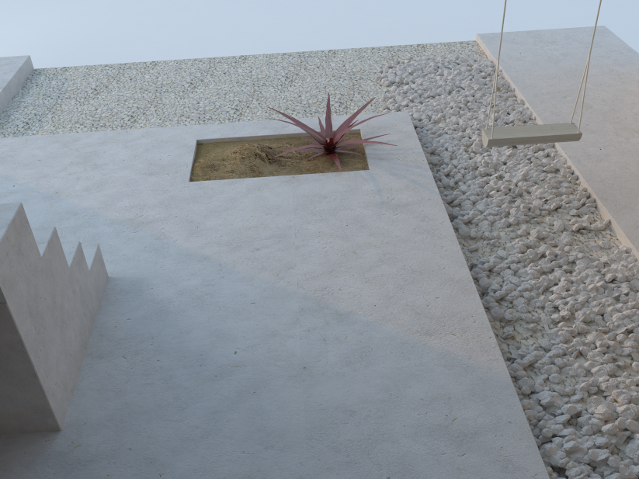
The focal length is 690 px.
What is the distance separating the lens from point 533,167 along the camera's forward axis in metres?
4.03

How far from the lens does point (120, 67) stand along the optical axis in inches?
231

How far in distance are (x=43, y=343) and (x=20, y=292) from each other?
0.76 ft

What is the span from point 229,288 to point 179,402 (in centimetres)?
70

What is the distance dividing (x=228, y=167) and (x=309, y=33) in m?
4.95

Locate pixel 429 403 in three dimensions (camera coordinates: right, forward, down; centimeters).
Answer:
(40, 241, 59)

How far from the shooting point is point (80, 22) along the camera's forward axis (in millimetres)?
9351

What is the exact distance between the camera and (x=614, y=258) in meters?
3.30

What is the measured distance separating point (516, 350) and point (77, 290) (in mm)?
1790

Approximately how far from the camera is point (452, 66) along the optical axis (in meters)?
5.47

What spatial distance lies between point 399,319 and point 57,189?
2186 millimetres

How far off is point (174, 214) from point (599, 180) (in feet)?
7.58

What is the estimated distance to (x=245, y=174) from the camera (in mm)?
3942

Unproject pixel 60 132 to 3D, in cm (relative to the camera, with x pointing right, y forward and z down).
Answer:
(-178, 483, -73)

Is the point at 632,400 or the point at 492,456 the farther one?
the point at 632,400

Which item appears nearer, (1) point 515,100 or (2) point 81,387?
(2) point 81,387

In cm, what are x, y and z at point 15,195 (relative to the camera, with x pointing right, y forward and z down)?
(-169, 386, -24)

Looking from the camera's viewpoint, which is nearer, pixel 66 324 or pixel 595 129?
pixel 66 324

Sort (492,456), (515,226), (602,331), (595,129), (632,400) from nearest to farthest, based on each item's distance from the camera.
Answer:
(492,456) → (632,400) → (602,331) → (515,226) → (595,129)

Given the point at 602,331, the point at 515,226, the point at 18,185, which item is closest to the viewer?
the point at 602,331

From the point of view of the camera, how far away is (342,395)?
2461 mm

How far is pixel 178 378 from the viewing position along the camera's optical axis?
2.57 metres

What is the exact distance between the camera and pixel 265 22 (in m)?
8.98
